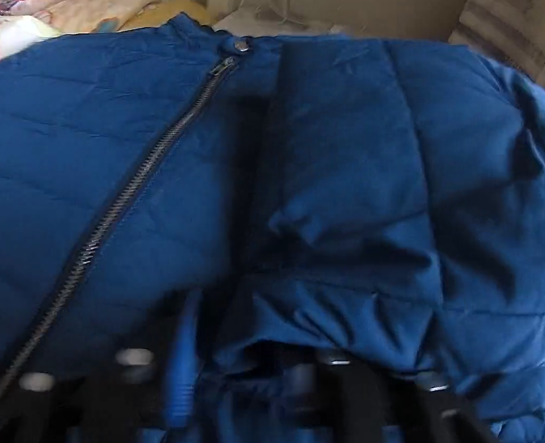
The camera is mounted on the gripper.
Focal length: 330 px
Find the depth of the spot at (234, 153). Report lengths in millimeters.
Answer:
139 millimeters
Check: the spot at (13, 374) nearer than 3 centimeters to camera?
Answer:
no
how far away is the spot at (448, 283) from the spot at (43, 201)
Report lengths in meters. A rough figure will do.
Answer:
0.15 meters
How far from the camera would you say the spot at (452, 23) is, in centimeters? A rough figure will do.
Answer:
71 centimeters
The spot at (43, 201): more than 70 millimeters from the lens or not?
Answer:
yes
